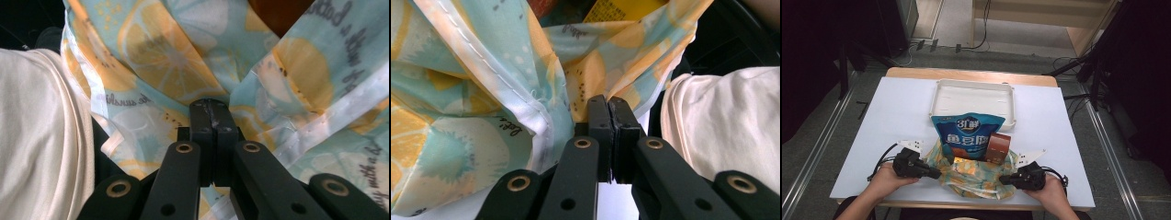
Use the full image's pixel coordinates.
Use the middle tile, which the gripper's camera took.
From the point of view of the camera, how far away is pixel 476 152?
79 mm

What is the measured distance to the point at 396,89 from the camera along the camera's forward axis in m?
0.074

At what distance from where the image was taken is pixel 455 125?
7.8 centimetres

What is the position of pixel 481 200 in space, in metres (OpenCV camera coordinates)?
(-0.050, 0.043, 0.094)

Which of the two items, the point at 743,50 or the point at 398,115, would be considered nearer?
the point at 398,115

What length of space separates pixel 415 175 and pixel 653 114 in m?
0.233

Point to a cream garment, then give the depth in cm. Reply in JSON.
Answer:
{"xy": [721, 119], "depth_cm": 21.3}

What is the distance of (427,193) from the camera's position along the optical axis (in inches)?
2.70

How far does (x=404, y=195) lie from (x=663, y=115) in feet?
0.764

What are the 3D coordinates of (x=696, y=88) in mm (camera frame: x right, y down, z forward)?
(150, -30, 268)

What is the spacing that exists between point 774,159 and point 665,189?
0.594 feet

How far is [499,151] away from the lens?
86mm

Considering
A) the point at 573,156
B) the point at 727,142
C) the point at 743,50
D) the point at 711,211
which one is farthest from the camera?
the point at 743,50

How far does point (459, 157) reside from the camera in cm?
7.4

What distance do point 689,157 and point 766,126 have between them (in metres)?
0.076

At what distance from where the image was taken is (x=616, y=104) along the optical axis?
0.107 m

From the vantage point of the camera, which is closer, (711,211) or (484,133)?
(711,211)

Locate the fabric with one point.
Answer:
(482, 92)

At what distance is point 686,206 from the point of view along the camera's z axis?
0.154 ft
